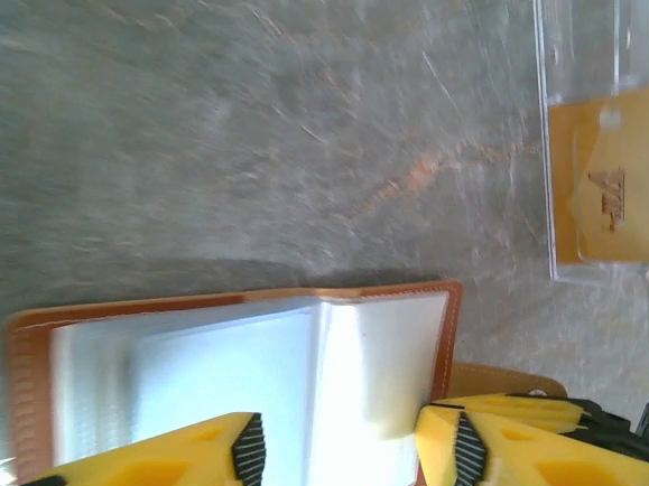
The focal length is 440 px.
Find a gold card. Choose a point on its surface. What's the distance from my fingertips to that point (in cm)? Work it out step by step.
Where the fingertips would meet: pixel (358, 432), depth ≈ 9.4 cm
Gold card: pixel (617, 145), depth ≈ 21.0 cm
Forward = object depth − fingertip depth = 21.0 − 9.4 = 11.6 cm
Right of the fingertips ≈ 12.6 cm
Down from the fingertips ≈ -9.5 cm
Total distance = √(forward² + right² + down²) = √(11.6² + 12.6² + (-9.5)²) = 19.6 cm
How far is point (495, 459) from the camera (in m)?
0.072
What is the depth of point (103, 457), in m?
0.069
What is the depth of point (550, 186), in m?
0.230
